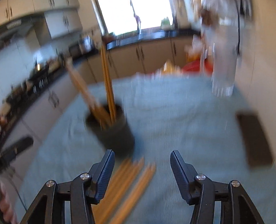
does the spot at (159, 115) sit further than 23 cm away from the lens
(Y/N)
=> Y.
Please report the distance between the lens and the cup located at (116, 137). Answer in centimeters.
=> 21.9 cm.
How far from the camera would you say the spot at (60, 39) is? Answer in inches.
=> 58.8 in.
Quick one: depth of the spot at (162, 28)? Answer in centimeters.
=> 151.9 cm.
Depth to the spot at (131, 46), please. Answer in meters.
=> 1.280 m.
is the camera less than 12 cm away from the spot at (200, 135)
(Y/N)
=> N.
